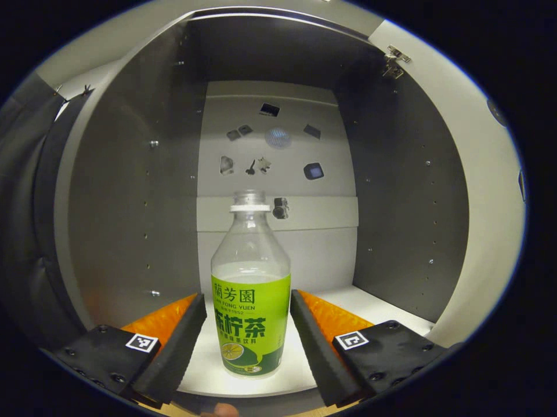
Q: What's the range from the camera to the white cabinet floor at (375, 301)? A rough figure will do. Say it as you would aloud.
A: Twenty-nine centimetres.
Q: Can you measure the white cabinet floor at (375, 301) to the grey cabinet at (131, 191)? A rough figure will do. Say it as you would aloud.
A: Forty-three centimetres.
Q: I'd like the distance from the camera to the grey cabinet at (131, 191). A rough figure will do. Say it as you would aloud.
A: Eleven centimetres.
